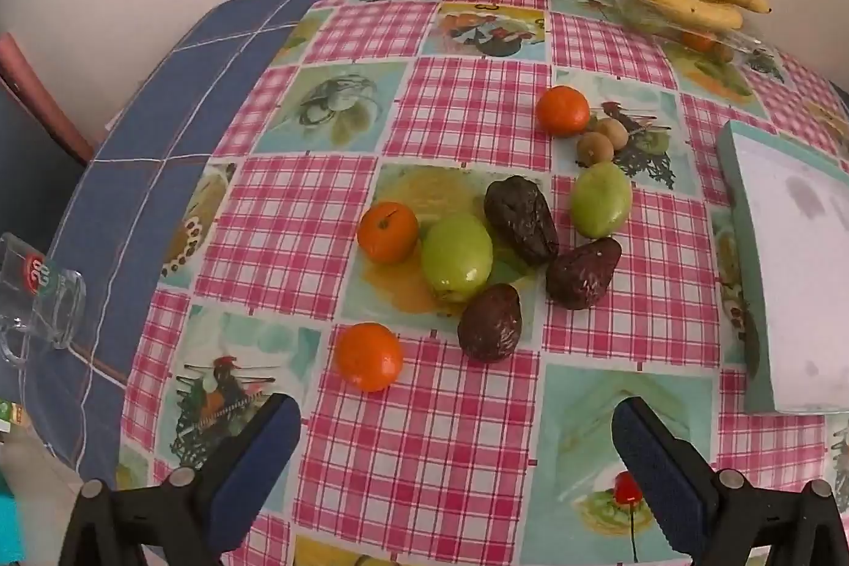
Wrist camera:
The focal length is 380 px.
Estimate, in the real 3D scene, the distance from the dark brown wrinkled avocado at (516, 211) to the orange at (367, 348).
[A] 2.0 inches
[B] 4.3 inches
B
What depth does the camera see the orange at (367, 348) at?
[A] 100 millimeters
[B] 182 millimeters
B
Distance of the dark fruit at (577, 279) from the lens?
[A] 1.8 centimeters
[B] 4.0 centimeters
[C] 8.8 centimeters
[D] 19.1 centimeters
D
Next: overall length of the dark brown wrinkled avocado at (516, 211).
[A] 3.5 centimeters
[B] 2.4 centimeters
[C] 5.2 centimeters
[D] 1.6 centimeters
C
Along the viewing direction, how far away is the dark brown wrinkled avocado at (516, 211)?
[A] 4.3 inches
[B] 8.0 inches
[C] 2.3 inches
B
